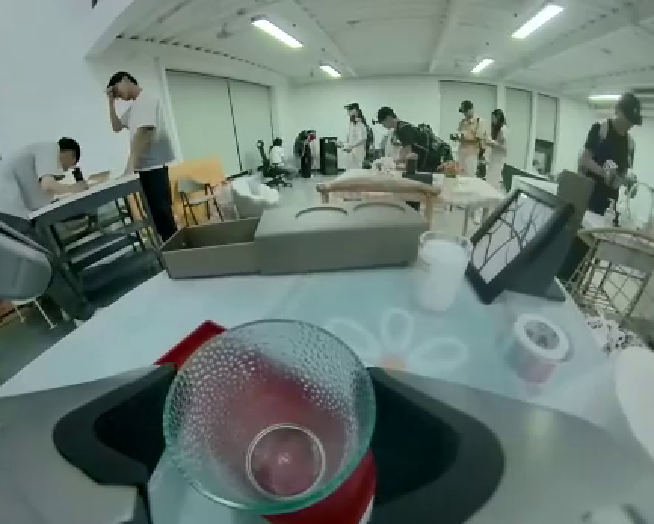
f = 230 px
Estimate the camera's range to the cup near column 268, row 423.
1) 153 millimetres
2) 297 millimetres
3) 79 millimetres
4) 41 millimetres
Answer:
3
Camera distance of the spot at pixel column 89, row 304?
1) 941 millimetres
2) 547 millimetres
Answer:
1
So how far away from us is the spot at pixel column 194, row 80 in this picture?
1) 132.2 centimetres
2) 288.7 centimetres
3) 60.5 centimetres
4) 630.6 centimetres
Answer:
2
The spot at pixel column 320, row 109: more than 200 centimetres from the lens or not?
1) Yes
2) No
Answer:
1
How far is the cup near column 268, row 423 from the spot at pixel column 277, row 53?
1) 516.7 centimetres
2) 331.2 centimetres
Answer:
1
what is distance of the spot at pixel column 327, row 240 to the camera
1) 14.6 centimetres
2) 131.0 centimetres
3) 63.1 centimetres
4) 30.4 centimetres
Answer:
4
